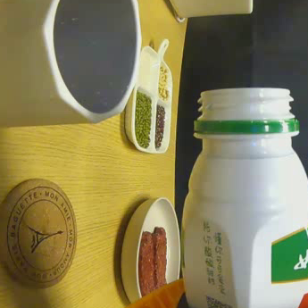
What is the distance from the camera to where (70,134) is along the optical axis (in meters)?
0.29

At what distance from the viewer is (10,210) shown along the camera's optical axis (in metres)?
0.20

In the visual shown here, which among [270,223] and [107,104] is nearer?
[270,223]

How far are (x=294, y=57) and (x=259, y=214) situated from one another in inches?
30.91

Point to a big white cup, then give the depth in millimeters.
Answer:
[37,52], 89 millimeters

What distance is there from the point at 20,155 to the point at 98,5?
137mm

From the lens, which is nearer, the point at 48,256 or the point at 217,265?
the point at 217,265

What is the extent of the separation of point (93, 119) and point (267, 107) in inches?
2.87

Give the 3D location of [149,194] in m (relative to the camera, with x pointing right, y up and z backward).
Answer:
(-0.010, -0.079, -0.511)

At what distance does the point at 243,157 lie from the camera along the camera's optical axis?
0.09m

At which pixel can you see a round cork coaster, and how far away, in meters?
[37, 232], 0.221 meters

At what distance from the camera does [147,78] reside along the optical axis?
1.501 feet

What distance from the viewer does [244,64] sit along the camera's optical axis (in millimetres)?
748

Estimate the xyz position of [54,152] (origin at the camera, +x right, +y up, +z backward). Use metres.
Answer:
(-0.094, 0.003, -0.262)

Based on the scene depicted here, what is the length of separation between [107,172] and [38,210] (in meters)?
0.15

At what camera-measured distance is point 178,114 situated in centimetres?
79.0

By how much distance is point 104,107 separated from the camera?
0.446ft

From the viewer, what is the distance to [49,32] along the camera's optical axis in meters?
0.09

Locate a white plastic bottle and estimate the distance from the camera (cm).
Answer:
[250,235], 8.5 cm

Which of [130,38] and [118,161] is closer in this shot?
[130,38]
